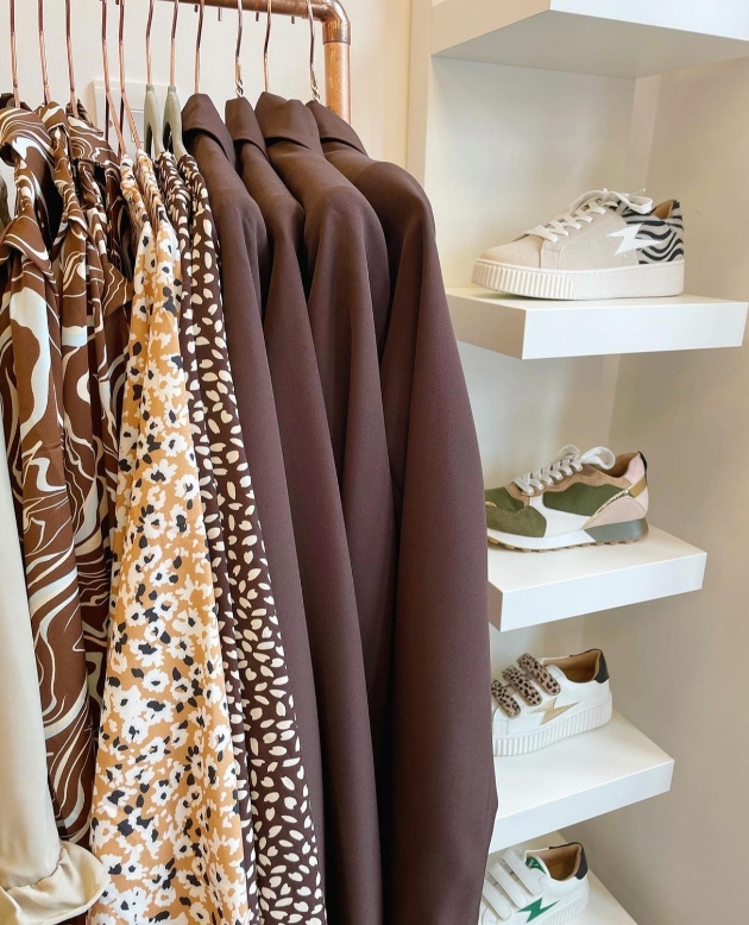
Operator: What's the real length of the zebra print sneaker located at (595, 251), longest dimension?
Robot: That's around 26.9 centimetres.
Operator: What's nearer the camera in this picture, the leopard print garment located at (161, 642) or the olive green sneaker located at (572, 502)?
Robot: Closer: the leopard print garment
Operator: Which object lies further away from the lens, the brown dotted garment located at (251, 614) or the zebra print sneaker located at (595, 251)?
Robot: I'd go with the zebra print sneaker.
